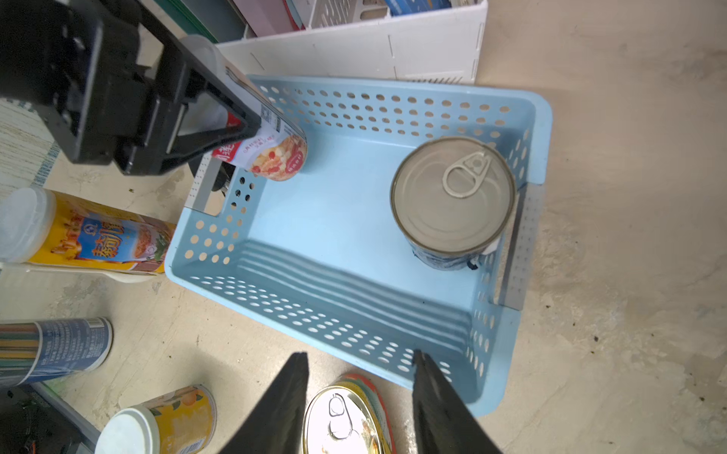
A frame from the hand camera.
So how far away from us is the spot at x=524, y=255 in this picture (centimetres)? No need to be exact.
I'd say 17 cm.
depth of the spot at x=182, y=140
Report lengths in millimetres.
Roughly 163 mm from the viewpoint.
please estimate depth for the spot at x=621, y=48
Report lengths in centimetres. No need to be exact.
Roughly 25 cm from the viewpoint.
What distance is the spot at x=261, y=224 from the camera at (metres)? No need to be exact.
It's about 0.33 m away.
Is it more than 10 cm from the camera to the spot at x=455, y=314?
yep
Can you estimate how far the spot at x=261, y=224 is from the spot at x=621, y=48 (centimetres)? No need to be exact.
roughly 43 cm
